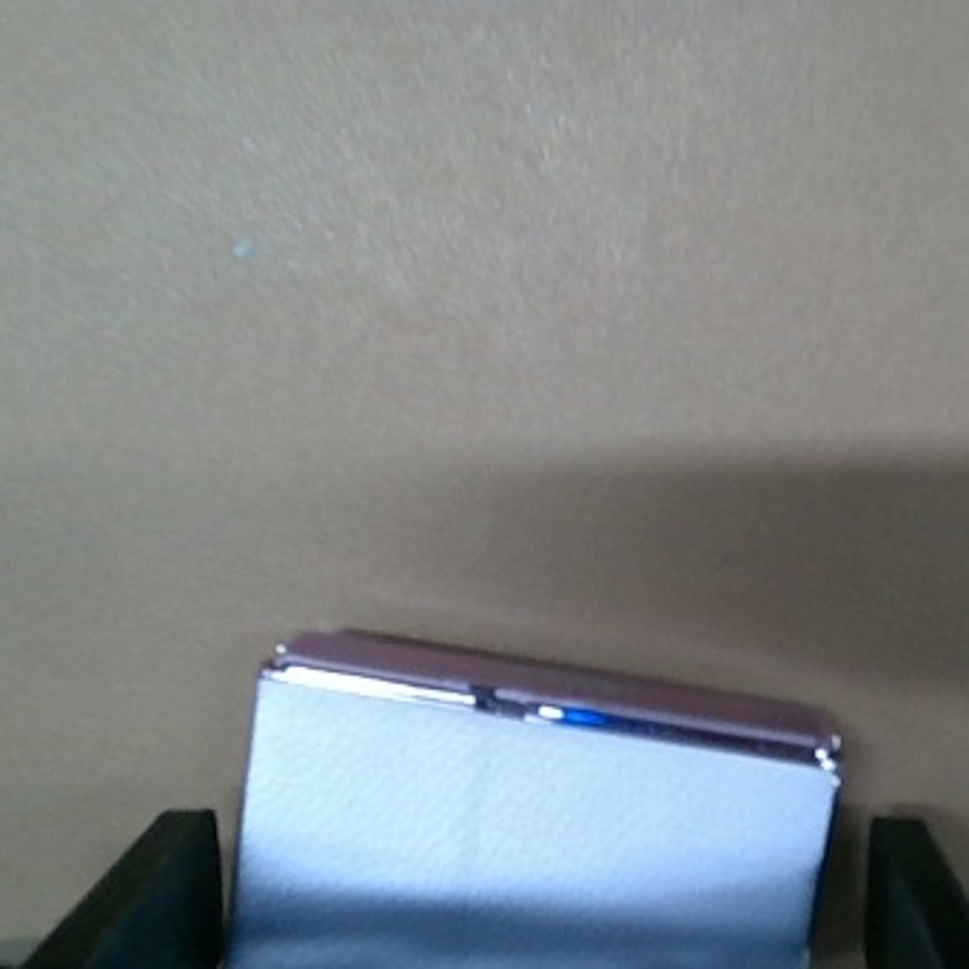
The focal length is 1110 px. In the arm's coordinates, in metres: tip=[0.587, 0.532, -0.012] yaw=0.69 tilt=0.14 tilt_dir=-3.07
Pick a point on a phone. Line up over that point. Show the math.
Phone: pixel (522, 896)
Spot straight below the gripper: (555, 844)
Gap right in the picture ≈ 0.000 m
Gap up in the picture ≈ 0.004 m
Picture right, in the arm's axes = (cos(yaw), sin(yaw)) = (cos(0.69), sin(0.69)) = (0.771, 0.637)
Picture up, in the arm's axes = (-sin(yaw), cos(yaw)) = (-0.637, 0.771)
Move = gap right × picture right + gap up × picture up = 0.000 × (0.771, 0.637) + 0.004 × (-0.637, 0.771) = (-0.003, 0.003) m
New position = tip + move = (0.587, 0.532) + (-0.003, 0.003) = (0.584, 0.535) m
Length of the move = √((-0.003)² + 0.003²) = 0.004 m
Already lined up (within 0.02 m)? 0.004 < 0.02, so yes
